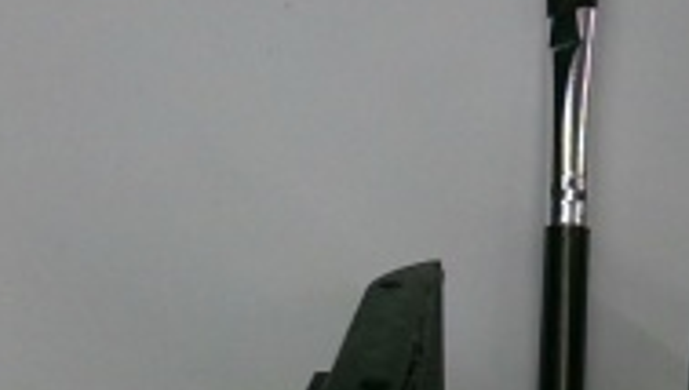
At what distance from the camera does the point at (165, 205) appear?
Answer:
0.150 m.
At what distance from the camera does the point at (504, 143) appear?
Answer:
0.140 m.
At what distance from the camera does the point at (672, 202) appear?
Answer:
0.130 m.
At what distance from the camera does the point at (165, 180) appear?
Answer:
0.152 m.
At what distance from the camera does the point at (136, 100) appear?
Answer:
0.158 m.
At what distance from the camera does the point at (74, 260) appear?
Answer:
0.150 m.
